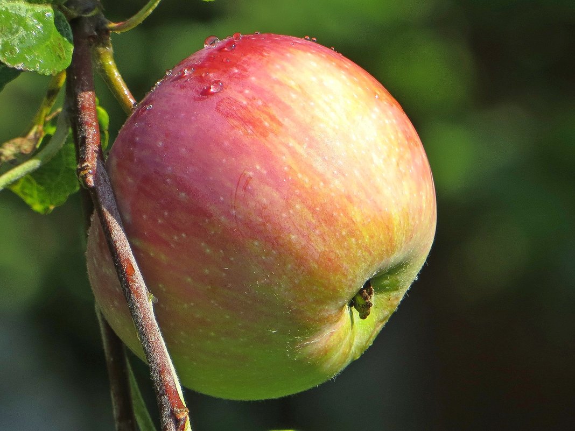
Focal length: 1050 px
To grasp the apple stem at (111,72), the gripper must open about 0.4 cm.
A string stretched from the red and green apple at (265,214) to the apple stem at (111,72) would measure 5.6 cm.
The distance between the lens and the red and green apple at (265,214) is 20.2 cm.
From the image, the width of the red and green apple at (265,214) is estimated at 7.2 cm.
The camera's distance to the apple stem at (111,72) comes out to 23.2 cm.
